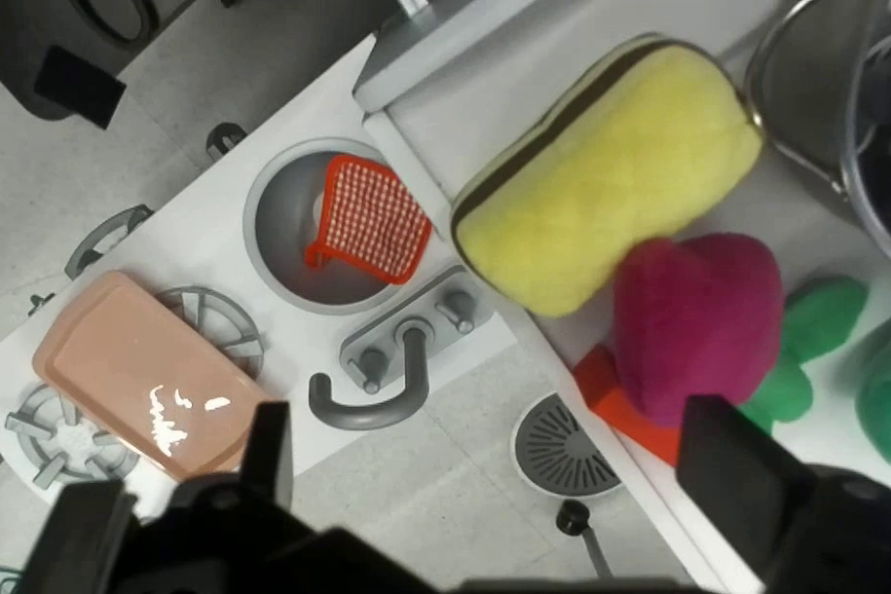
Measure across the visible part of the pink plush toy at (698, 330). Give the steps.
Real span ≈ 4.9 cm
Edge pixels: (612, 340), (781, 322)
Apparent span = √((781 − 612)² + (340 − 322)²) = 170 px
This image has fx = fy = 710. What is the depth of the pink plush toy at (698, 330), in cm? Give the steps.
Depth = focal length × real span / apparent span = 710 × 4.9 / 170 = 20.5 cm
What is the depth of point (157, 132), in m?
1.077
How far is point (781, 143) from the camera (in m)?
0.192
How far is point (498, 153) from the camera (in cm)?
24.0
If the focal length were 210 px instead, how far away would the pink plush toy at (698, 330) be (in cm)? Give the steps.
Depth = focal length × real span / apparent span = 210 × 4.9 / 170 = 6.1 cm
